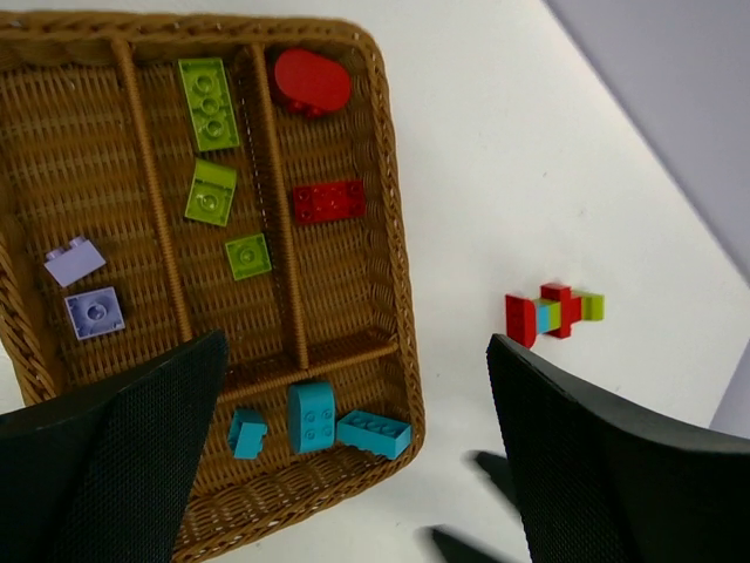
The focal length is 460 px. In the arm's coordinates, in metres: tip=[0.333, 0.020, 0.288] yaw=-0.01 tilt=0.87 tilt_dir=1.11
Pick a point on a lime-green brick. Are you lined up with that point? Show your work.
Lime-green brick: at (249, 252)
Going straight down, the gripper lands at: (221, 270)
Gap right in the picture ≈ 0.019 m
Gap up in the picture ≈ 0.015 m
Picture right, in the arm's axes = (cos(yaw), sin(yaw)) = (cos(-0.01), sin(-0.01)) = (1.000, -0.010)
Picture up, in the arm's axes = (-sin(yaw), cos(yaw)) = (0.010, 1.000)
Move = gap right × picture right + gap up × picture up = 0.019 × (1.000, -0.010) + 0.015 × (0.010, 1.000) = (0.019, 0.015) m
Target = tip + move = (0.333, 0.020) + (0.019, 0.015) = (0.352, 0.035) m
Length of the move = √(0.019² + 0.015²) = 0.024 m
Lined up (within 0.02 m)? 0.024 ≥ 0.02, so no
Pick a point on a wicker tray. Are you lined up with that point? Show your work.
Wicker tray: at (97, 153)
Going straight down, the gripper lands at: (221, 270)
Gap right in the picture ≈ -0.087 m
Gap up in the picture ≈ 0.089 m
Picture right, in the arm's axes = (cos(yaw), sin(yaw)) = (cos(-0.01), sin(-0.01)) = (1.000, -0.010)
Picture up, in the arm's axes = (-sin(yaw), cos(yaw)) = (0.010, 1.000)
Move = gap right × picture right + gap up × picture up = -0.087 × (1.000, -0.010) + 0.089 × (0.010, 1.000) = (-0.086, 0.090) m
Target = tip + move = (0.333, 0.020) + (-0.086, 0.090) = (0.247, 0.110) m
Length of the move = √((-0.086)² + 0.090²) = 0.124 m
Lined up (within 0.02 m)? 0.124 ≥ 0.02, so no
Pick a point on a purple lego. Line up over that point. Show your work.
Purple lego: at (95, 311)
Going straight down, the gripper lands at: (221, 270)
Gap right in the picture ≈ -0.093 m
Gap up in the picture ≈ -0.026 m
Picture right, in the arm's axes = (cos(yaw), sin(yaw)) = (cos(-0.01), sin(-0.01)) = (1.000, -0.010)
Picture up, in the arm's axes = (-sin(yaw), cos(yaw)) = (0.010, 1.000)
Move = gap right × picture right + gap up × picture up = -0.093 × (1.000, -0.010) + (-0.026) × (0.010, 1.000) = (-0.093, -0.025) m
Target = tip + move = (0.333, 0.020) + (-0.093, -0.025) = (0.240, -0.005) m
Length of the move = √((-0.093)² + (-0.025)²) = 0.096 m
Lined up before the move (within 0.02 m)? 0.096 ≥ 0.02, so no
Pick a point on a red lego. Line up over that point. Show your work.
Red lego: at (336, 199)
Going straight down, the gripper lands at: (221, 270)
Gap right in the picture ≈ 0.096 m
Gap up in the picture ≈ 0.061 m
Picture right, in the arm's axes = (cos(yaw), sin(yaw)) = (cos(-0.01), sin(-0.01)) = (1.000, -0.010)
Picture up, in the arm's axes = (-sin(yaw), cos(yaw)) = (0.010, 1.000)
Move = gap right × picture right + gap up × picture up = 0.096 × (1.000, -0.010) + 0.061 × (0.010, 1.000) = (0.097, 0.060) m
Target = tip + move = (0.333, 0.020) + (0.097, 0.060) = (0.430, 0.080) m
Length of the move = √(0.097² + 0.060²) = 0.114 m
Lined up before the move (within 0.02 m)? 0.114 ≥ 0.02, so no
